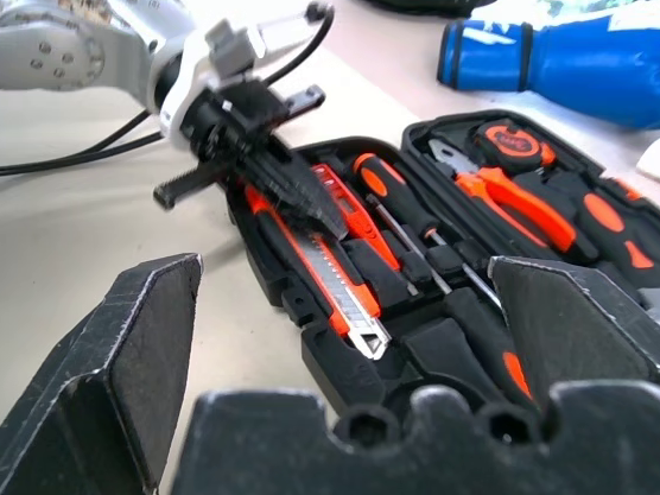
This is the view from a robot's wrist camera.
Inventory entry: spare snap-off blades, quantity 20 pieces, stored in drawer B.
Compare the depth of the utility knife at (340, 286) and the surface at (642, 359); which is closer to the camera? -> surface at (642, 359)
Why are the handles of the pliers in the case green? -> The pliers' handles aren't green; they are orange and black.
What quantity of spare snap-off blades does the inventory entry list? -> The entry lists 20 pieces.
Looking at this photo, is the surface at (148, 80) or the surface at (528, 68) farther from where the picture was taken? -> surface at (528, 68)
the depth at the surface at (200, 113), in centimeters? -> 24.5
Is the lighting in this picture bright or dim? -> Bright
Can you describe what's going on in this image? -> A robot arm's gripper reaches into an open black case of hand tools on a pale surface, with another gripper's dark jaws in the foreground.
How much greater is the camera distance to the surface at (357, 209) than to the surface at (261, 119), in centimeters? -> 6.1
